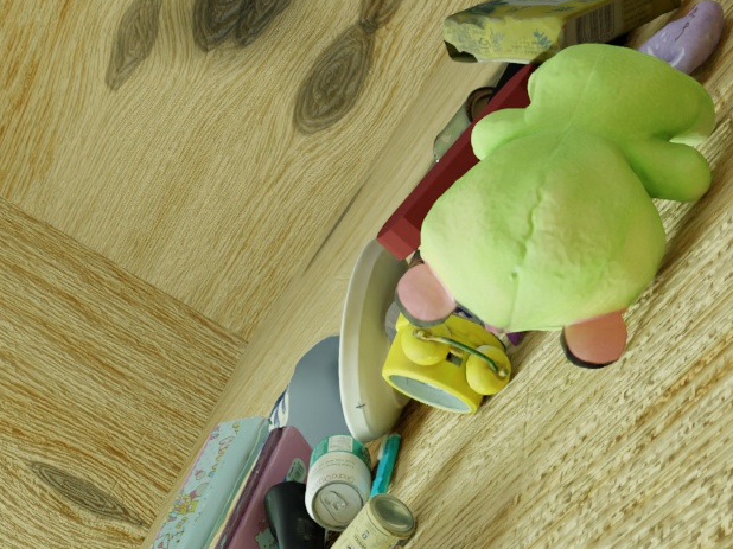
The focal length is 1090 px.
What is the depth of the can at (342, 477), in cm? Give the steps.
Edge pixels: (345, 434), (331, 531)
Physical size across the line of sight ≈ 8.5 cm
Size in the image = √((345 − 331)² + (531 − 434)²) = 98 px
Depth = focal length × physical size / size in the image = 1090 × 8.5 / 98 = 94.5 cm
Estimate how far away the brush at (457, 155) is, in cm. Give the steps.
Edge pixels: (535, 67), (388, 251)
Physical size across the line of sight ≈ 17.5 cm
Size in the image = √((535 − 388)² + (251 − 67)²) = 236 px
Depth = focal length × physical size / size in the image = 1090 × 17.5 / 236 = 80.8 cm
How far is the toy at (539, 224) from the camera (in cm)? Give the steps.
Edge pixels: (643, 52), (497, 327)
Physical size across the line of sight ≈ 17.8 cm
Size in the image = √((643 − 497)² + (327 − 52)²) = 311 px
Depth = focal length × physical size / size in the image = 1090 × 17.8 / 311 = 62.4 cm
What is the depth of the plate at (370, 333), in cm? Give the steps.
Edge pixels: (370, 240), (374, 440)
Physical size across the line of sight ≈ 17.7 cm
Size in the image = √((374 − 370)² + (440 − 240)²) = 200 px
Depth = focal length × physical size / size in the image = 1090 × 17.7 / 200 = 96.5 cm
